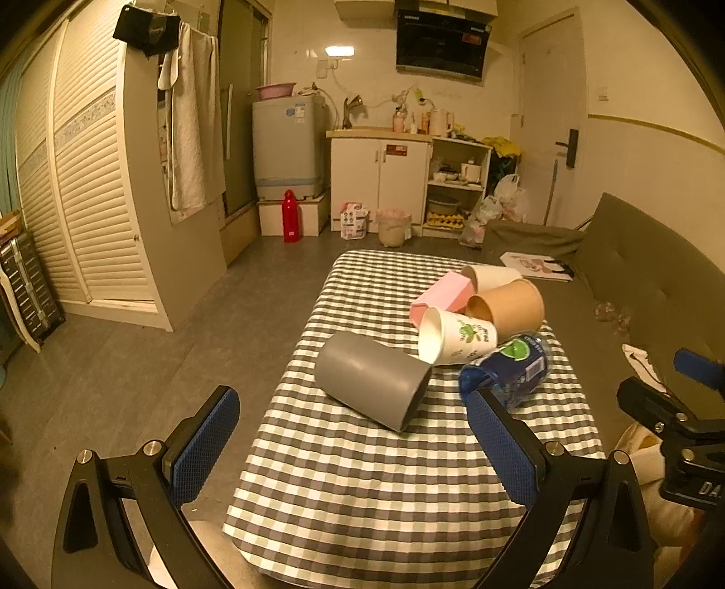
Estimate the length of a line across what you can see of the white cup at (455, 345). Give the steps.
True size ≈ 5.7 cm
Edges: (450, 364), (463, 315)
Size in the image = √((463 − 450)² + (364 − 315)²) = 51 px
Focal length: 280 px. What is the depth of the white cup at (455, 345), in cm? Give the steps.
Distance from the camera = focal length × true size / size in the image = 280 × 5.7 / 51 = 31.3 cm
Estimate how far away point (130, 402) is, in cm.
77.4
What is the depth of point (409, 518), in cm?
17.7
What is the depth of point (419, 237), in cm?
205.0
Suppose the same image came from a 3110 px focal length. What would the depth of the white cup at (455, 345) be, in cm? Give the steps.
Distance from the camera = focal length × true size / size in the image = 3110 × 5.7 / 51 = 347.6 cm
